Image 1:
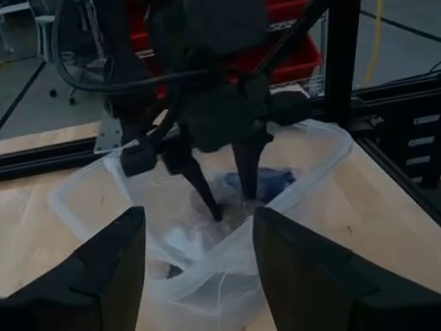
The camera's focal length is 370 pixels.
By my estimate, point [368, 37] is 3.378 m from the camera.
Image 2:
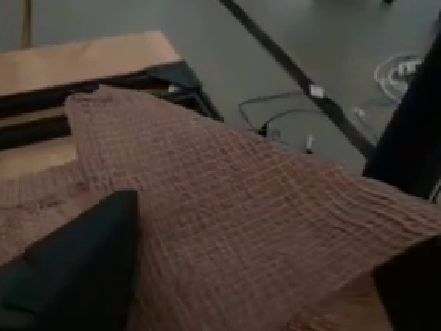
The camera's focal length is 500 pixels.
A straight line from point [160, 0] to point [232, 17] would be 0.353 m long.
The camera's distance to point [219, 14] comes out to 2.332 m.
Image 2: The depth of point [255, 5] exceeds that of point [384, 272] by 2.330 m.
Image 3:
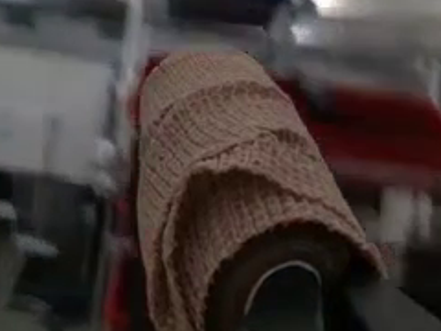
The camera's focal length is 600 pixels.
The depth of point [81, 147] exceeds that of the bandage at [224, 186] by 4.819 m.
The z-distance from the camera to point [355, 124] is 2.005 m.
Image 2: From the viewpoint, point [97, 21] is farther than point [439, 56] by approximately 1.296 m.
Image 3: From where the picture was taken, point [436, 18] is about 4.222 m away.
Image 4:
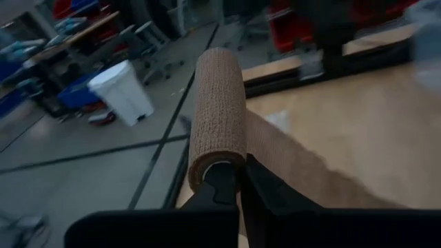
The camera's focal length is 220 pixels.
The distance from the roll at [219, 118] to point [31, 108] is 6.263 m.
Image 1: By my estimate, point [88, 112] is 2.829 m from the camera.
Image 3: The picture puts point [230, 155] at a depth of 0.116 m.
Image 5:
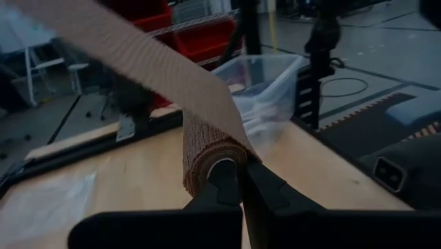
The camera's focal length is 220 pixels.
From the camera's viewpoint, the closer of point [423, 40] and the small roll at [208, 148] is the small roll at [208, 148].
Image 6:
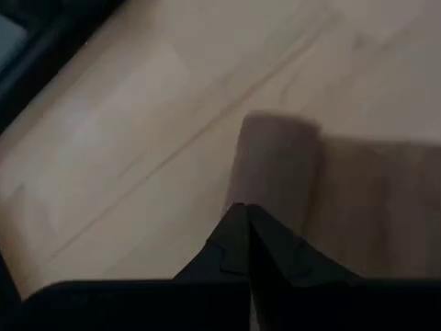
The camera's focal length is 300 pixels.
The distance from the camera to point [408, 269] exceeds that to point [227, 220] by 0.034 m.
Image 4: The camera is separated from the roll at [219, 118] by 0.105 m.
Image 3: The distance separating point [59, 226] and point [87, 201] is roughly 0.199 m.
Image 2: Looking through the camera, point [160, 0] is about 2.339 m away.
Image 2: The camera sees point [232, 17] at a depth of 2.327 m.
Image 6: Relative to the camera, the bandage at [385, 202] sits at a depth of 0.130 m.
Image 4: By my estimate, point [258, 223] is 0.075 m from the camera.
